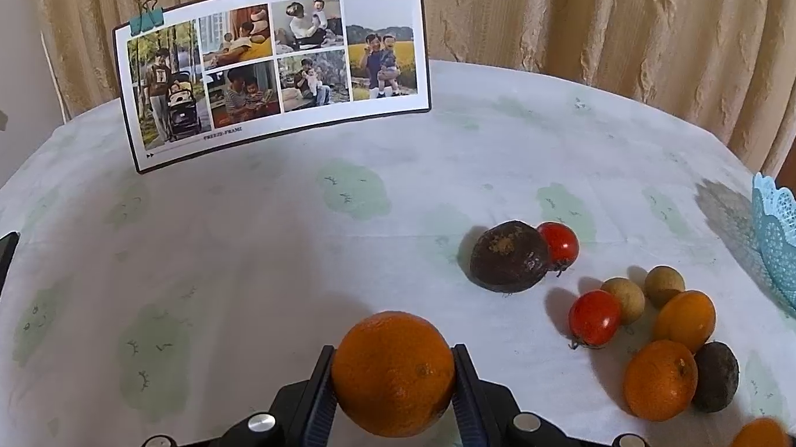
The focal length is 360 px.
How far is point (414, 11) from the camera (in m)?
0.289
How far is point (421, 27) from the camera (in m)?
0.300
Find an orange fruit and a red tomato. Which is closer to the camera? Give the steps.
Orange fruit: pixel (392, 371), depth ≈ 9.4 cm
Red tomato: pixel (596, 311), depth ≈ 15.4 cm
Comparison: 9.4 < 15.4
Closer: orange fruit
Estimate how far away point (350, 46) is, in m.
0.288
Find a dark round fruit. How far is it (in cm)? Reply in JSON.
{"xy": [512, 253], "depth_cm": 17.7}
